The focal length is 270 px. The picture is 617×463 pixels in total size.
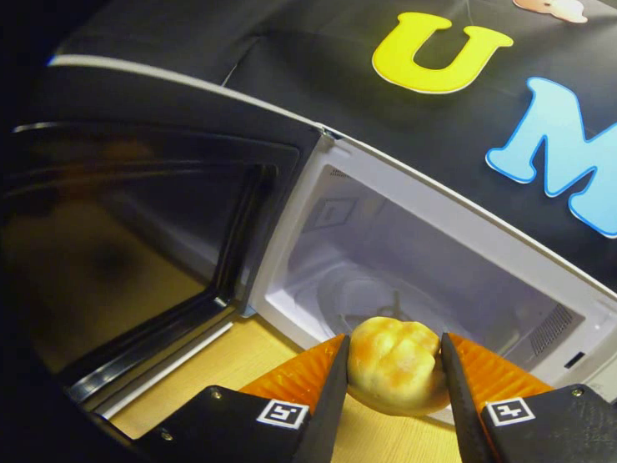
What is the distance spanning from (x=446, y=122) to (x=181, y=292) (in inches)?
21.23

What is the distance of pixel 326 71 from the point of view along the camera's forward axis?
1.911ft

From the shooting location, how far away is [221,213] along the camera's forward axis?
208 millimetres

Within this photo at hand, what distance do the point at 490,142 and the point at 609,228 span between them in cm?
31.9

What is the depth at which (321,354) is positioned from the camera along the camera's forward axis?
0.123m

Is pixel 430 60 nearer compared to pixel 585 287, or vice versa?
pixel 585 287

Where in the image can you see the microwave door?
(132, 236)

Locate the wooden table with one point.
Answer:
(390, 461)

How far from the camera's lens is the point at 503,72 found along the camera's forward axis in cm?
36.5

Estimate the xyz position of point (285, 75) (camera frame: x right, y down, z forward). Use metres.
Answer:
(-0.103, -0.485, 0.646)

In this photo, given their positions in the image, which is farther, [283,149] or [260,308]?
[260,308]

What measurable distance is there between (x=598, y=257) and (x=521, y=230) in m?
0.189

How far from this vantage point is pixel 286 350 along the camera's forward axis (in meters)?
0.295

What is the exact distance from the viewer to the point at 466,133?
0.429 metres

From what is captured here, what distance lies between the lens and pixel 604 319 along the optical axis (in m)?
0.097

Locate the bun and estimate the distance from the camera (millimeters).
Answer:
(393,365), 110 millimeters

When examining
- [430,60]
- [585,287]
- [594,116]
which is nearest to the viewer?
[585,287]

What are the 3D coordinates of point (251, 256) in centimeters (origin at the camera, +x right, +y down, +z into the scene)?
(-5.8, 2.8, 26.9)

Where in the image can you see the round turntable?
(365, 303)

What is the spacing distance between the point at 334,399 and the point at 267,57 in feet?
2.990

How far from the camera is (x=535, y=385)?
0.188 feet
